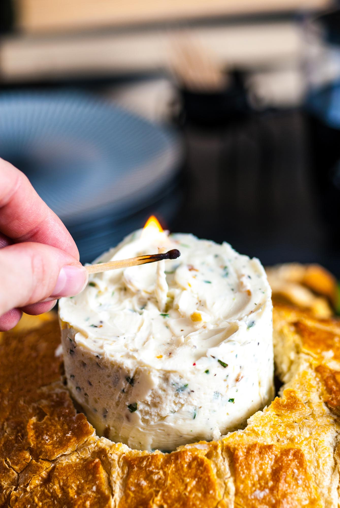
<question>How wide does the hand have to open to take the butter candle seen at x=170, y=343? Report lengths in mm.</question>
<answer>72 mm.</answer>
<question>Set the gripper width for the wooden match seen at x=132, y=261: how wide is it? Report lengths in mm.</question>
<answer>2 mm.</answer>
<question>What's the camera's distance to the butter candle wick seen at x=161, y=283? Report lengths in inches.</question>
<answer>10.1 in.</answer>
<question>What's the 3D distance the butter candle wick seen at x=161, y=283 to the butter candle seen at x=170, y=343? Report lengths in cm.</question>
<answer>2.2 cm.</answer>
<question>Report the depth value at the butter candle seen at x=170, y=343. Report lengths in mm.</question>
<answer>244 mm.</answer>
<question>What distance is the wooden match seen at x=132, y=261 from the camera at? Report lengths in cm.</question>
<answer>24.3 cm.</answer>
